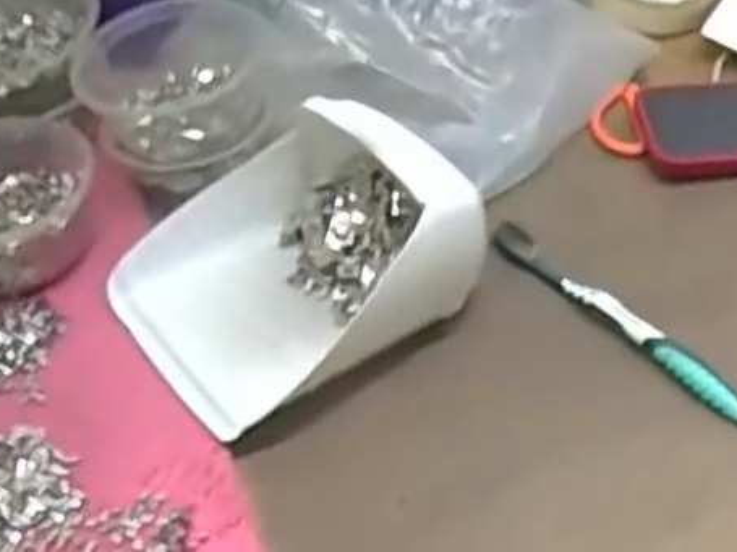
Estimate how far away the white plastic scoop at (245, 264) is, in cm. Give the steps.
Endpoints: (169, 385), (445, 156)
Real size ≈ 19.3 cm
Size in the image = √((445 − 169)² + (385 − 156)²) = 359 px
Focal length ≈ 1090 px
Distance from the camera = focal length × real size / size in the image = 1090 × 19.3 / 359 = 58.6 cm
